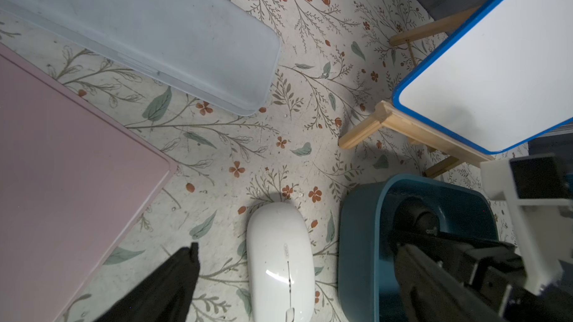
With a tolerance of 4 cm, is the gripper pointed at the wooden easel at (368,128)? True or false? false
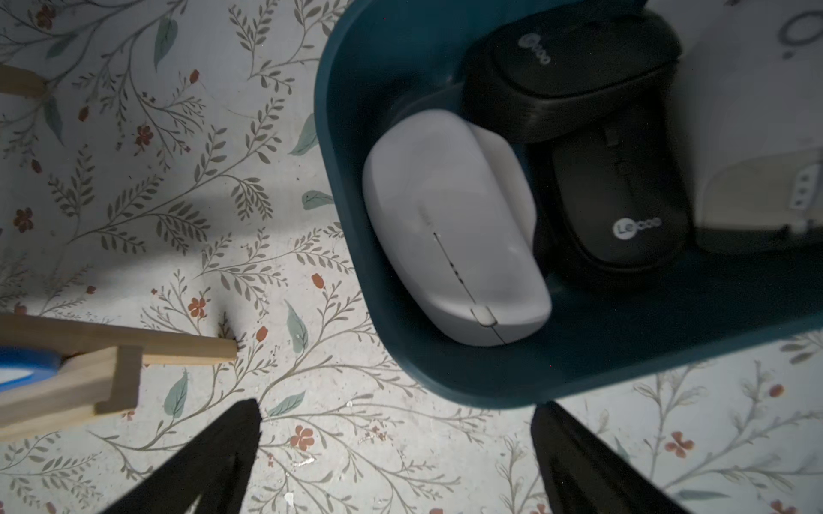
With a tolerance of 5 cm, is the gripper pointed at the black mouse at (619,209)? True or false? false
